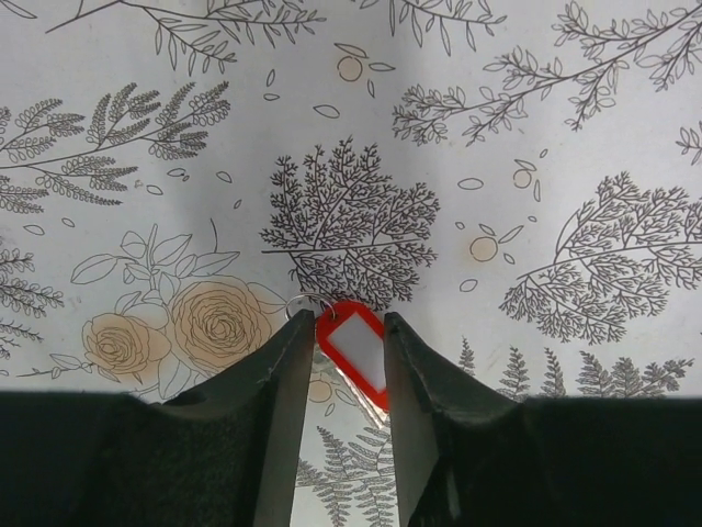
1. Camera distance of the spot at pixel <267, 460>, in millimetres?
68 mm
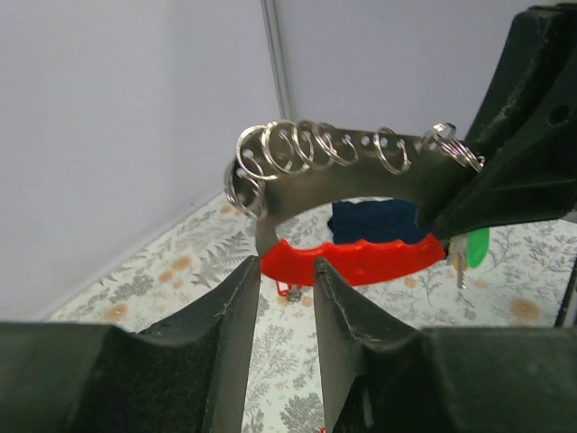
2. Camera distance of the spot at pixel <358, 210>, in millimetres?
686 mm
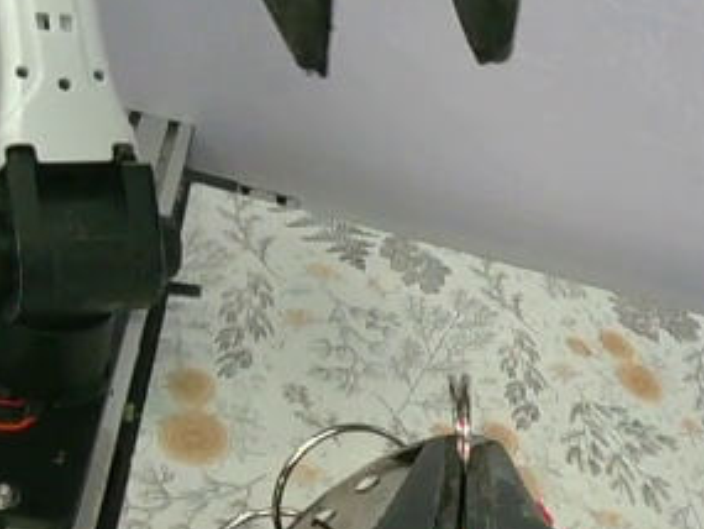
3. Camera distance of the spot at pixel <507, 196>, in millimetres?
844 mm
